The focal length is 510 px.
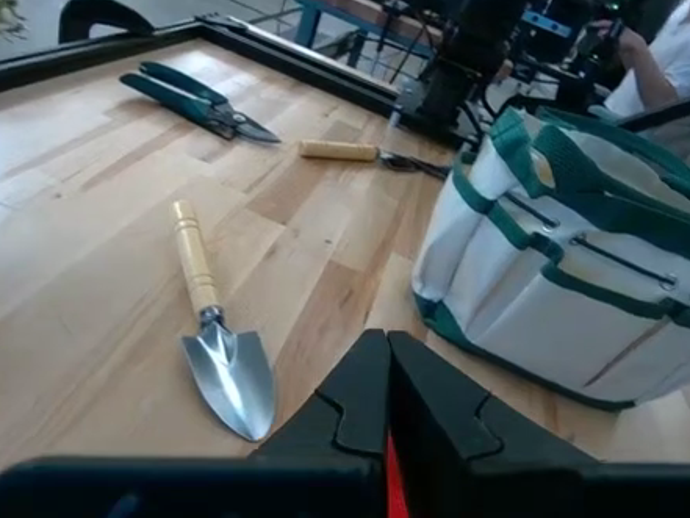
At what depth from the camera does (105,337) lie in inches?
10.39

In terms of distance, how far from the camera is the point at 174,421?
238mm

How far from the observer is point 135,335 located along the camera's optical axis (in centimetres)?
27.0

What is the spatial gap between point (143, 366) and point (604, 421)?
296mm

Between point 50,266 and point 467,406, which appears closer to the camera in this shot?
point 467,406

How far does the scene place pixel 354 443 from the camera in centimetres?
6.0

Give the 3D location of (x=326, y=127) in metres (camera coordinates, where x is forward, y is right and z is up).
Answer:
(0.609, -0.023, 0.157)

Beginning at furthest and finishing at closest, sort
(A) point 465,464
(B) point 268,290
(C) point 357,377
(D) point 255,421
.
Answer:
(B) point 268,290 → (D) point 255,421 → (C) point 357,377 → (A) point 465,464

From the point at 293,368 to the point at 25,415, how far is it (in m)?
0.132

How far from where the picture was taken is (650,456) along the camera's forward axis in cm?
32.5

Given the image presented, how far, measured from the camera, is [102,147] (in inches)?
15.96

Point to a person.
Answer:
[686, 41]

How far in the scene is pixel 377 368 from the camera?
8.5 centimetres

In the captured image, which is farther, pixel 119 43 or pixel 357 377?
pixel 119 43

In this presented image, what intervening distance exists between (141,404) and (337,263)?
0.599 feet

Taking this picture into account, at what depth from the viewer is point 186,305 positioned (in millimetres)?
301

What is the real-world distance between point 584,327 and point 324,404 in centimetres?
28.8

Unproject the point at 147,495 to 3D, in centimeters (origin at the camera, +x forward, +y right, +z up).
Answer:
(3.3, -1.3, -1.6)
